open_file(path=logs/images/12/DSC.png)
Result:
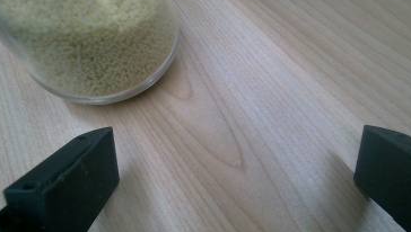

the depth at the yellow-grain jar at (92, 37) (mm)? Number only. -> 97
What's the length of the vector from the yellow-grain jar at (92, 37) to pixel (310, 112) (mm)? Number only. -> 108
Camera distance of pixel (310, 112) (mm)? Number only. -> 128
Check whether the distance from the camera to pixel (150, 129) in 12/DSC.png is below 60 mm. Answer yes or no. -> No
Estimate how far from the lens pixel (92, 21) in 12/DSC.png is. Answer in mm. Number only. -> 95
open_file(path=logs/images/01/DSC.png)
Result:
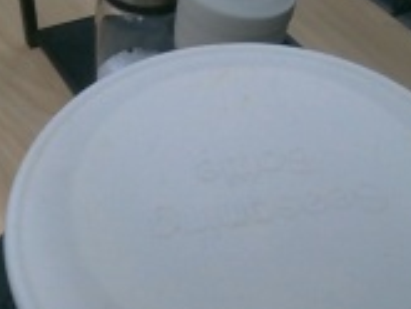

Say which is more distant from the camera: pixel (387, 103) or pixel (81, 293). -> pixel (387, 103)
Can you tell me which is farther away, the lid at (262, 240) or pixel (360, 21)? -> pixel (360, 21)
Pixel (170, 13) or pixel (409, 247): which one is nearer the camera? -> pixel (409, 247)
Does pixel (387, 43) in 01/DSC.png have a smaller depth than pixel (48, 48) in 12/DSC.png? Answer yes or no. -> No
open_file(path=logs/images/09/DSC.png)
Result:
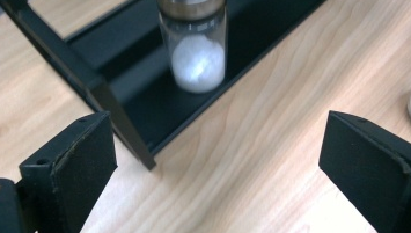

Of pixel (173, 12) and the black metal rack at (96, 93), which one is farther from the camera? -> pixel (173, 12)
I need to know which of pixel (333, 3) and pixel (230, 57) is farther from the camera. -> pixel (333, 3)
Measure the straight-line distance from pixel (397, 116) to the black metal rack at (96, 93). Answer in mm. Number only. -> 292
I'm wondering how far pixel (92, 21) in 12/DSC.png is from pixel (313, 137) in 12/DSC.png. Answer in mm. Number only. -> 111
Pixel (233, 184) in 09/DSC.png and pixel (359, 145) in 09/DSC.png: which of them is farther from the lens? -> pixel (233, 184) in 09/DSC.png
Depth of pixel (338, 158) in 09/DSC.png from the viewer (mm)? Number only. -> 92
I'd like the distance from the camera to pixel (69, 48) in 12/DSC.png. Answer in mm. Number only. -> 98
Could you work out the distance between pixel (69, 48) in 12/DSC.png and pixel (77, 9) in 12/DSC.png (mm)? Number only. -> 16
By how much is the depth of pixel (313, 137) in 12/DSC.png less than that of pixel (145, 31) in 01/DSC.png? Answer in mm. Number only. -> 215
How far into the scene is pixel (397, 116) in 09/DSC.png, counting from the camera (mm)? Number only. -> 267
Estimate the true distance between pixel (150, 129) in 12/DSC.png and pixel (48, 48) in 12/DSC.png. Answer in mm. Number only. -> 55
